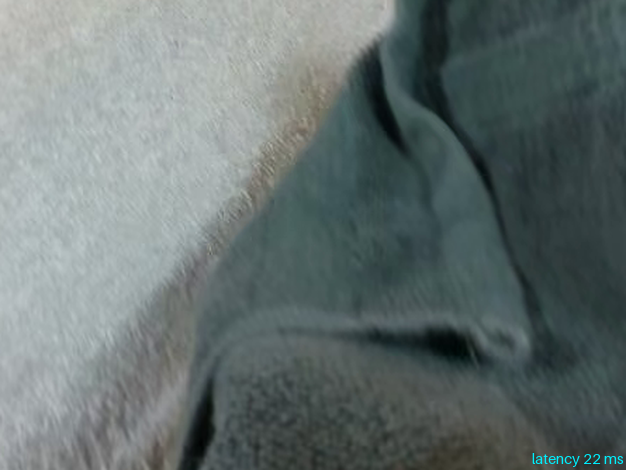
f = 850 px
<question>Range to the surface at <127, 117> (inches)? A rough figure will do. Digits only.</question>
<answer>14</answer>
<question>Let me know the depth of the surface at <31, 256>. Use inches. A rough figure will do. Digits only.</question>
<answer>13</answer>
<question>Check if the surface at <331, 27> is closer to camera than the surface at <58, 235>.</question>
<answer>Nope.</answer>
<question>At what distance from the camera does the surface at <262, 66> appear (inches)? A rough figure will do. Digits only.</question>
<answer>15</answer>
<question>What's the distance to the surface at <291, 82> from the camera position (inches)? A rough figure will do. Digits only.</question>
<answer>15</answer>
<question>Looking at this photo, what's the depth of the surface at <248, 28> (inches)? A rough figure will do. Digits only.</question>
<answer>15</answer>
